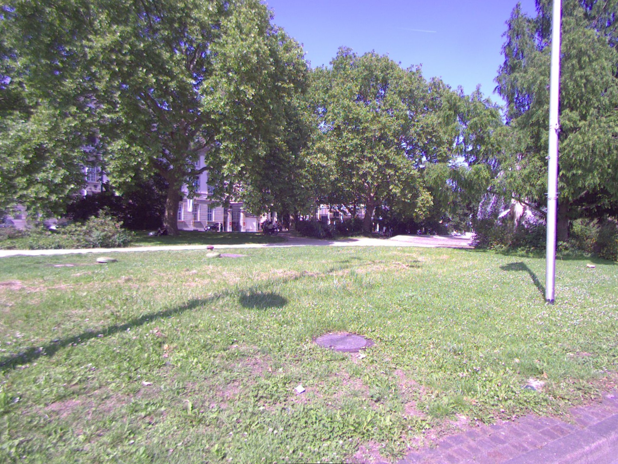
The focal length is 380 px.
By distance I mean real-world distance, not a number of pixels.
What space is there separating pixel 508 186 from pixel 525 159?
1363mm

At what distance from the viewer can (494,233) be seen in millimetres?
21180

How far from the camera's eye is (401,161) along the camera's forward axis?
36.3m

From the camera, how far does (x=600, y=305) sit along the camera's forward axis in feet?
20.7

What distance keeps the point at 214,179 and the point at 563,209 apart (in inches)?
773

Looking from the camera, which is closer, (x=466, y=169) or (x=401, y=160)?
(x=466, y=169)

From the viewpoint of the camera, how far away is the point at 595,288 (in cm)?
791

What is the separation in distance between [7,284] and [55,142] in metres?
16.8

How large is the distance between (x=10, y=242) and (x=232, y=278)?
15982 millimetres

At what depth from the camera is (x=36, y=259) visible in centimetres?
1100

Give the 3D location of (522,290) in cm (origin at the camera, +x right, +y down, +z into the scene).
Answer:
(422, 112, 735)

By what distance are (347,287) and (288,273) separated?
151 centimetres

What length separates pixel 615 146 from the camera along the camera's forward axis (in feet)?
48.0

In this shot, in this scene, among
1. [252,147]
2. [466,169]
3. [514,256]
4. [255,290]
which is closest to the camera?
[255,290]

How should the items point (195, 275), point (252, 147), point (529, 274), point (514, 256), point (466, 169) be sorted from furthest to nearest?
point (252, 147) > point (466, 169) > point (514, 256) > point (529, 274) > point (195, 275)

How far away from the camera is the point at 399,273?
825 cm

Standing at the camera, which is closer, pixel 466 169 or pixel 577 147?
pixel 577 147

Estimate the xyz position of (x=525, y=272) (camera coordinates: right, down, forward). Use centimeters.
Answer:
(588, 104, 1008)

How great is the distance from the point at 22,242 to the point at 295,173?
52.6 feet

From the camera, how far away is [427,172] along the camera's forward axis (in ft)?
78.7

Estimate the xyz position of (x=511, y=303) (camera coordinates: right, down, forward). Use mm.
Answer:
(3356, 1136, 6143)

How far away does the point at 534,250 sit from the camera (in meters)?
18.5

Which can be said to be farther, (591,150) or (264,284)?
(591,150)
